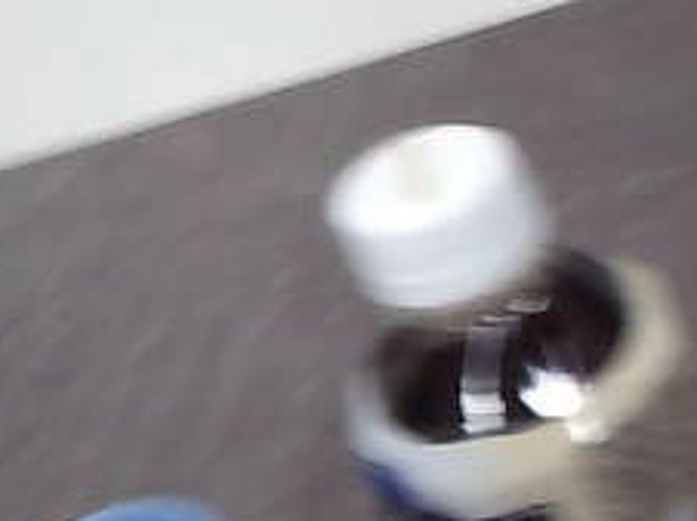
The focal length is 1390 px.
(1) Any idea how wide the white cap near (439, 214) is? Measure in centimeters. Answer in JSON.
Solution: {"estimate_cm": 3.3}
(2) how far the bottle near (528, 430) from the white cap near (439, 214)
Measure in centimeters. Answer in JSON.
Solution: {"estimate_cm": 3.9}
